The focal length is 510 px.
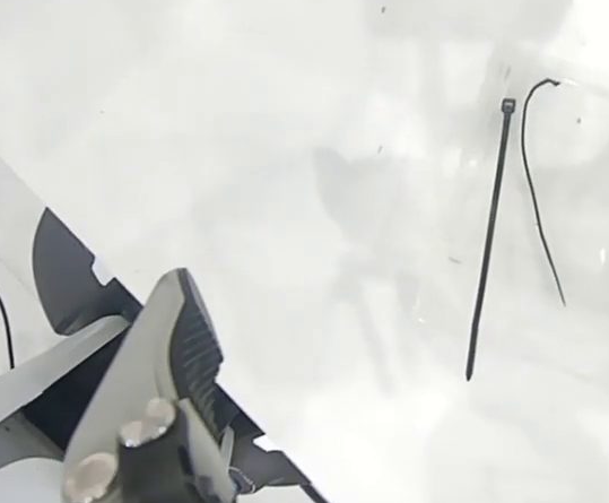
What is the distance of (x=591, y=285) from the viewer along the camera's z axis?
17.7 centimetres

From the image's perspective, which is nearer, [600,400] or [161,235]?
[600,400]

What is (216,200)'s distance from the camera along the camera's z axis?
23.7cm

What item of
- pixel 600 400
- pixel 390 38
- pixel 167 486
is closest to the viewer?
pixel 167 486

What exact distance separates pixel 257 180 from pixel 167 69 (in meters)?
0.054

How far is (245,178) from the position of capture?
22.5 centimetres

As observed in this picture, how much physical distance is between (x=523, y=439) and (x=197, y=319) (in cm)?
18.2

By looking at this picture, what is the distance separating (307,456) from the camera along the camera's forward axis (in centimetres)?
28.7

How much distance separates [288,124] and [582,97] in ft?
0.365

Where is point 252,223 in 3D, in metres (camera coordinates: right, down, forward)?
(-0.019, -0.013, 0.234)

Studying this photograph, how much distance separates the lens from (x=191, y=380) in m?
0.105

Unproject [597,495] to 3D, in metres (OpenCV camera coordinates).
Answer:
(0.142, 0.120, 0.220)

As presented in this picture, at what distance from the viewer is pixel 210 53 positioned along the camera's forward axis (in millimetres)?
206

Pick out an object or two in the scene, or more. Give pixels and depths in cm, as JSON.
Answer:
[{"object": "desk", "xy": [212, 17], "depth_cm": 19.9}]

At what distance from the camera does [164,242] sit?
26.1 centimetres

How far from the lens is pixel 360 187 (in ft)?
0.666

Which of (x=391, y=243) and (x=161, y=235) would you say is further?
(x=161, y=235)

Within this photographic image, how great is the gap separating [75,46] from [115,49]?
0.061ft
